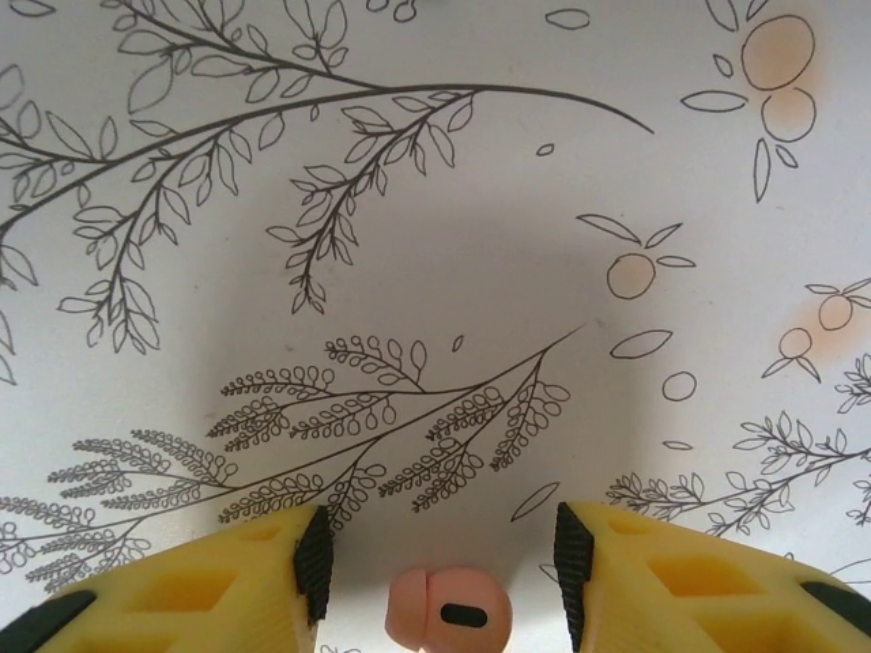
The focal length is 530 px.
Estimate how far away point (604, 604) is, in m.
0.07
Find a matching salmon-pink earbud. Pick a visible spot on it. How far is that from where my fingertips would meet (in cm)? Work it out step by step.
Where the fingertips would meet: at (446, 528), depth ≈ 9.3 cm
Matching salmon-pink earbud: at (449, 611), depth ≈ 9.0 cm
Forward = object depth − fingertip depth = 9.0 − 9.3 = -0.3 cm
Right of the fingertips ≈ 0.1 cm
Down from the fingertips ≈ 1.3 cm
Distance = √(forward² + right² + down²) = √((-0.3)² + 0.1² + 1.3²) = 1.3 cm
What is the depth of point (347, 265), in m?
0.09
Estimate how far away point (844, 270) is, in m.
0.09
